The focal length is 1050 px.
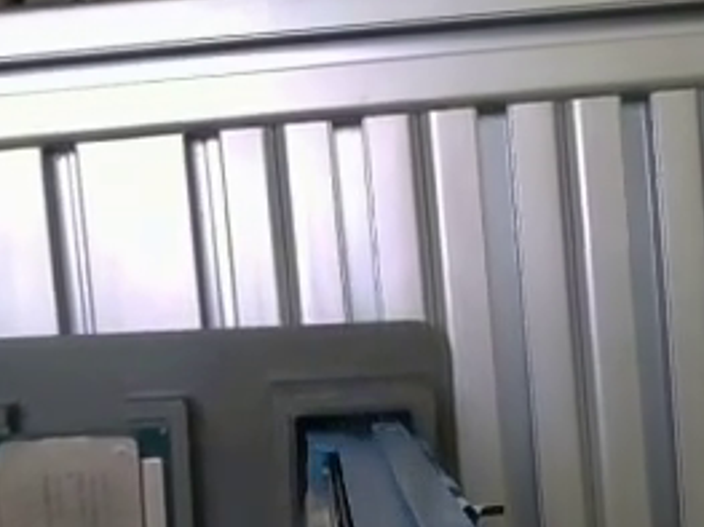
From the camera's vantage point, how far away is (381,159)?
0.292 metres

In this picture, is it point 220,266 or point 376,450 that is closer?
point 376,450

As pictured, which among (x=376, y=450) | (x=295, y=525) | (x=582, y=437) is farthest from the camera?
(x=582, y=437)

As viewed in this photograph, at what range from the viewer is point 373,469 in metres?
0.182

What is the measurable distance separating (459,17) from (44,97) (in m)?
0.115

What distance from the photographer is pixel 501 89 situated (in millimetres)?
293

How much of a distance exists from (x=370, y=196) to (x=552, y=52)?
64 millimetres

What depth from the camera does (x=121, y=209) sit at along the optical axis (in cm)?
28.8

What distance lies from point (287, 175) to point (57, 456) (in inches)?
3.83

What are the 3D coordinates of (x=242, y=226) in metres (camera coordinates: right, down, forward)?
(-0.030, -0.010, 0.289)

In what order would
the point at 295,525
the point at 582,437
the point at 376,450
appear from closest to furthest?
1. the point at 376,450
2. the point at 295,525
3. the point at 582,437

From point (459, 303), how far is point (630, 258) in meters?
0.050

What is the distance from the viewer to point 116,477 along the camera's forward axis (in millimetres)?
265

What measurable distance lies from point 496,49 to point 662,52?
4.6 centimetres

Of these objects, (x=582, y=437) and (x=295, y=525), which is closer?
(x=295, y=525)

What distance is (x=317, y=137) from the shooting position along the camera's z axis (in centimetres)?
29.1

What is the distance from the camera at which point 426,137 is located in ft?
0.964

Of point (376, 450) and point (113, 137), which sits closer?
point (376, 450)

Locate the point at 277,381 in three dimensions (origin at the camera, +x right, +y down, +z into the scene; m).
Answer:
(-0.020, 0.031, 0.276)

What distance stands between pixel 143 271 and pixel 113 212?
1.8 centimetres

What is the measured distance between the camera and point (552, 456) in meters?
0.292

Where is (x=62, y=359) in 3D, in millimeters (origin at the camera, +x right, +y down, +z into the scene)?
(-78, 26, 279)

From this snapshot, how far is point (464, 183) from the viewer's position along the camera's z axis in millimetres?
293
